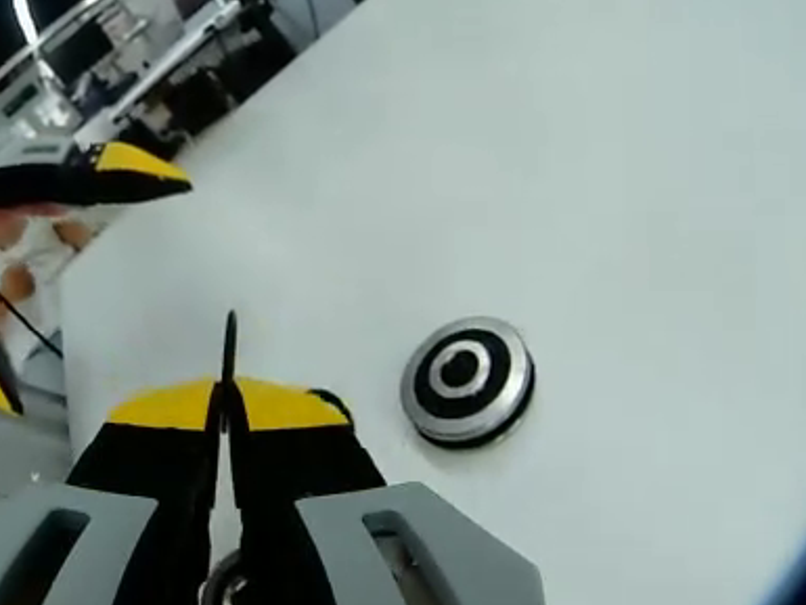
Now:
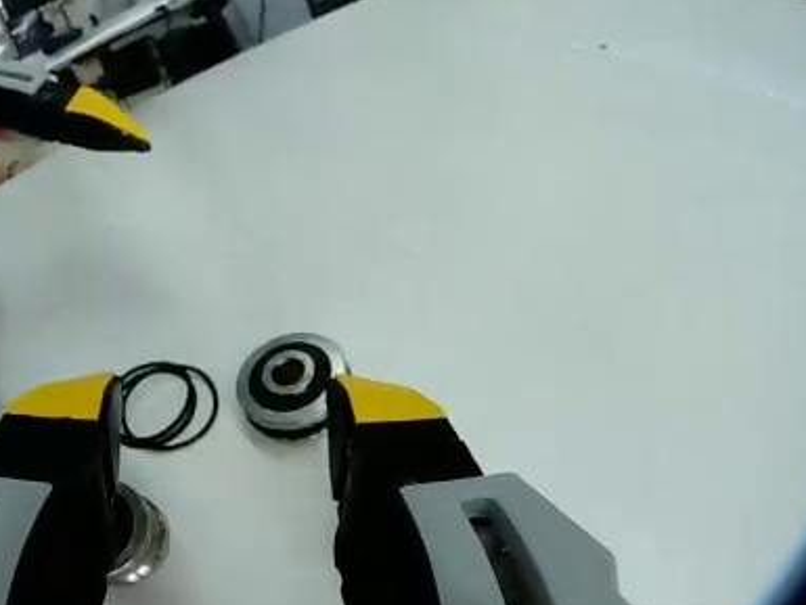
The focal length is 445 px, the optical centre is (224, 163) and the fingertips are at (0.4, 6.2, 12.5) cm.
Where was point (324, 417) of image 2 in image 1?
[509, 415]
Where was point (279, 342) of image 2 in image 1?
[443, 334]
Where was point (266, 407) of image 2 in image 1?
[439, 415]
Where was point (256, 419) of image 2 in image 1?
[427, 432]
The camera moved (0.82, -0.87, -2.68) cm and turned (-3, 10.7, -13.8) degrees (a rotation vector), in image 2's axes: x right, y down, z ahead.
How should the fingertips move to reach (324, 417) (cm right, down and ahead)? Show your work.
Same point in image 1: (509, 415)
Lens distortion: too large to triangulate
Depth by eye ≈ 13.2 cm
Right of the camera ≈ 3.4 cm
Down from the camera ≈ 8.7 cm
Offset = (right, down, depth) − fingertips = (3.4, 8.7, 13.2) − (0.4, 6.2, 12.5) = (3.0, 2.5, 0.7) cm
Would closing now pinch that exact spot? no
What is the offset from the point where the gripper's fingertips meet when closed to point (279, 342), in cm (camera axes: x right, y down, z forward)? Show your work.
Same point in image 1: (443, 334)
Lens distortion: too large to triangulate
Depth by eye ≈ 16.3 cm
Right of the camera ≈ 2.2 cm
Down from the camera ≈ 7.0 cm
Offset = (right, down, depth) − fingertips = (2.2, 7.0, 16.3) − (0.4, 6.2, 12.5) = (1.8, 0.8, 3.8) cm
Would closing now pinch that exact spot? no
